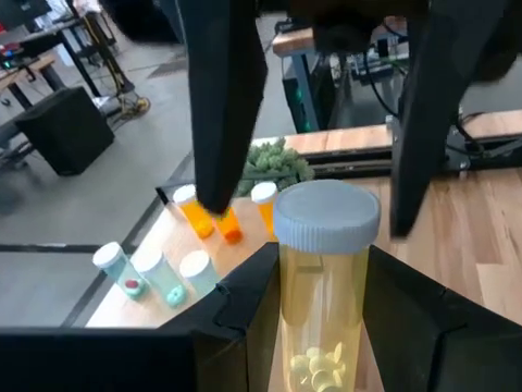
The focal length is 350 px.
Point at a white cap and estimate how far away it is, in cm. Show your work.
Position in the image: (325, 208)
Opposite edges: (273, 214), (378, 218)
Size in pixels = √((378 - 273)² + (218 - 214)²) = 105 px
True size ≈ 2.6 cm
Depth = focal length × true size / size in pixels = 350 × 2.6 / 105 = 8.7 cm
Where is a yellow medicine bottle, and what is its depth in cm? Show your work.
Position in the image: (185, 191)
Opposite edges: (180, 187), (207, 237)
Size in pixels = √((207 - 180)² + (237 - 187)²) = 57 px
True size ≈ 6.6 cm
Depth = focal length × true size / size in pixels = 350 × 6.6 / 57 = 40.5 cm
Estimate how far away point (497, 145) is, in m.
0.602
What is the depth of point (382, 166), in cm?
64.7
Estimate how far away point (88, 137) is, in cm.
307.6
